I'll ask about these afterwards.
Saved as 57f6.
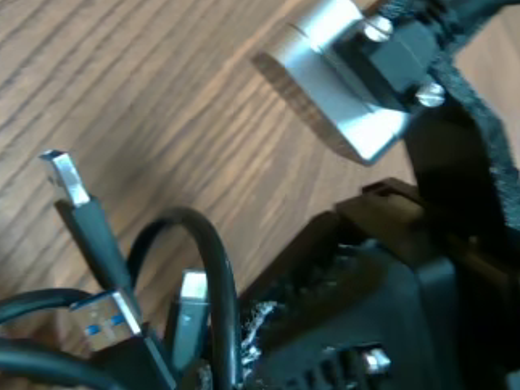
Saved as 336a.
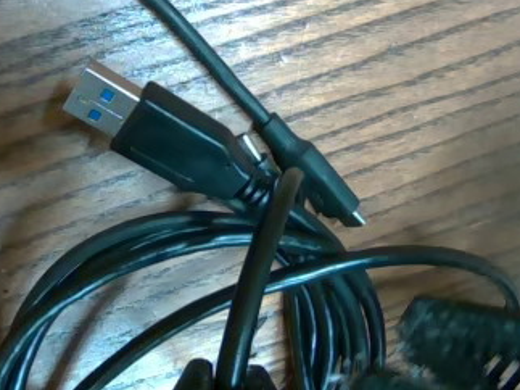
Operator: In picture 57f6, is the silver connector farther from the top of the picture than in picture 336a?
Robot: yes
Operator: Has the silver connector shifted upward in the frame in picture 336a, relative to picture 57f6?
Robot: yes
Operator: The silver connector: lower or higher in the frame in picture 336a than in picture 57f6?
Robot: higher
